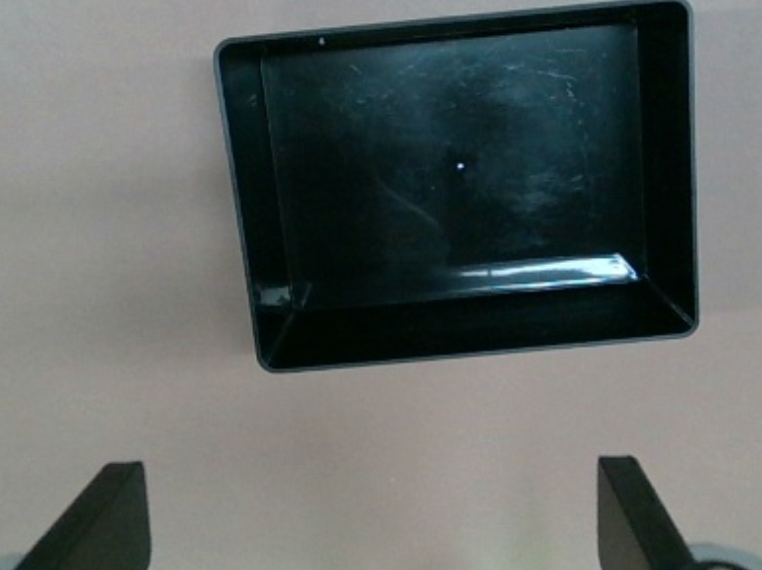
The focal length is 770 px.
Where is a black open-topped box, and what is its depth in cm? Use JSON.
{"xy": [460, 188], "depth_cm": 63.2}
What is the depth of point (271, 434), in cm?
67.7
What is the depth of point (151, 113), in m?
0.620
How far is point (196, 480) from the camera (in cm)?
68.5
